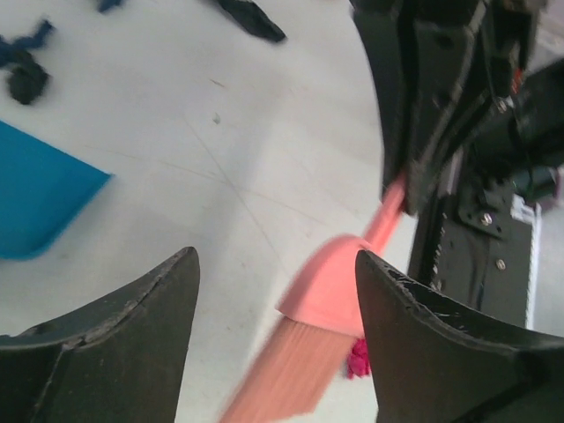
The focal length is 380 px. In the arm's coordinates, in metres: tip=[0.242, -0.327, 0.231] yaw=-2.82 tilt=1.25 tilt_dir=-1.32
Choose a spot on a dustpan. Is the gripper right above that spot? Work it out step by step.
Dustpan: pixel (0, 198)
Going straight down, the gripper lands at: (226, 314)
Error right in the picture ≈ -0.206 m
Error up in the picture ≈ 0.096 m
Picture right, in the arm's axes = (cos(yaw), sin(yaw)) = (cos(-2.82), sin(-2.82)) = (-0.949, -0.316)
Picture up, in the arm's axes = (-sin(yaw), cos(yaw)) = (0.316, -0.949)
Move = error right × picture right + error up × picture up = -0.206 × (-0.949, -0.316) + 0.096 × (0.316, -0.949) = (0.226, -0.026) m
Goal = tip + move = (0.242, -0.327) + (0.226, -0.026) = (0.468, -0.353) m
Length of the move = √(0.226² + (-0.026)²) = 0.227 m
Lined up (within 0.02 m)? 0.227 ≥ 0.02, so no
